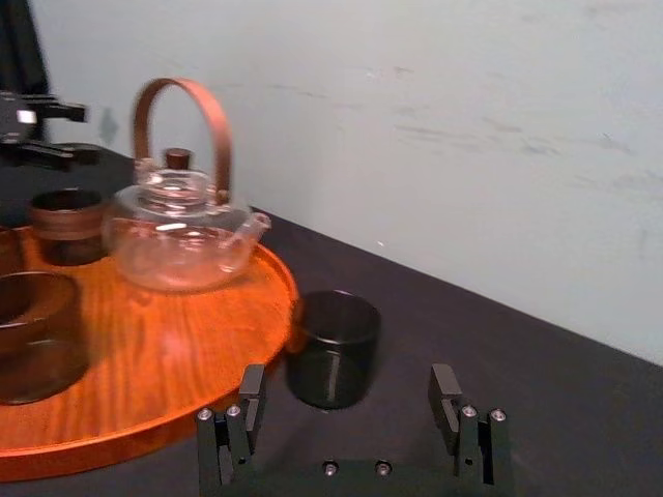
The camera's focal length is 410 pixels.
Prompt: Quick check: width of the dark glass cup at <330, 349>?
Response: 59 mm

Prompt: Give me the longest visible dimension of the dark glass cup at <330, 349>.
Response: 85 mm

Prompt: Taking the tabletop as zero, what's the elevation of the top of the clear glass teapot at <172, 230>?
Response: 103 mm

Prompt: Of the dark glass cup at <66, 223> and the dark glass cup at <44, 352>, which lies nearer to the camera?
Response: The dark glass cup at <44, 352>

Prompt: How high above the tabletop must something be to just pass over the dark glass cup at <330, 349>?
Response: 58 mm

